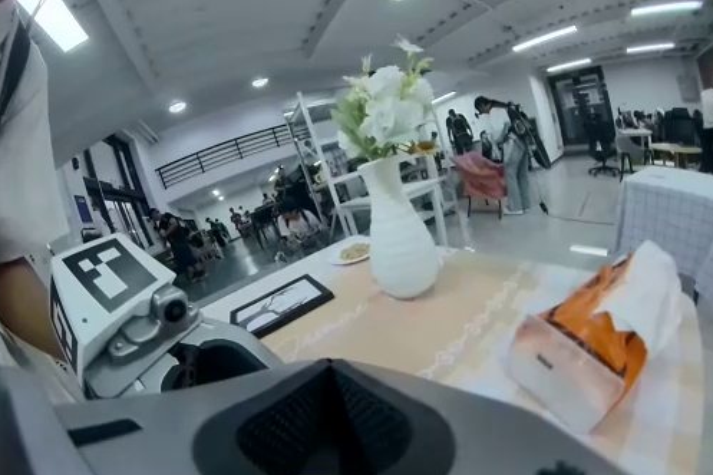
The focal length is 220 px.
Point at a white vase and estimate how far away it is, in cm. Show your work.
Location: (403, 250)
Edges: (370, 233), (423, 224)
Apparent size = sqrt((423 - 370)**2 + (233 - 224)**2) = 54 px
True size ~ 7.6 cm
Depth = focal length * true size / apparent size = 220 * 7.6 / 54 = 31.0 cm
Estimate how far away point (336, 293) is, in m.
0.406
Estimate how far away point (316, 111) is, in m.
2.093
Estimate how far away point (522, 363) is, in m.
0.127
